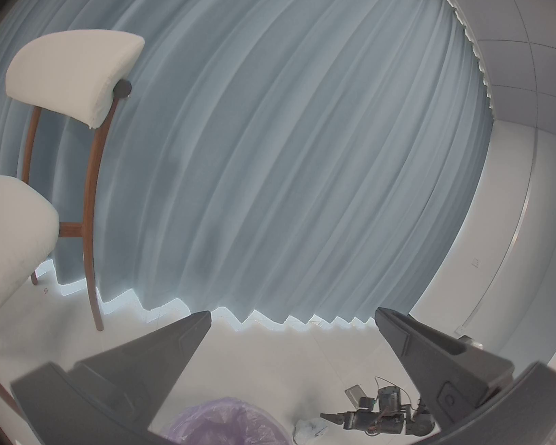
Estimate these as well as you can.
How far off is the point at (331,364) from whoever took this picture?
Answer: Somewhere near 706mm.
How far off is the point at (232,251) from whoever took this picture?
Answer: Somewhere near 635mm.
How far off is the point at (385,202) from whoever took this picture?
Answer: Somewhere near 759mm.
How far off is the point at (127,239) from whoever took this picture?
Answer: Somewhere near 467mm.
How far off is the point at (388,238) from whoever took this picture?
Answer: Somewhere near 865mm.
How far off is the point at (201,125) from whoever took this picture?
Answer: Somewhere near 411mm.
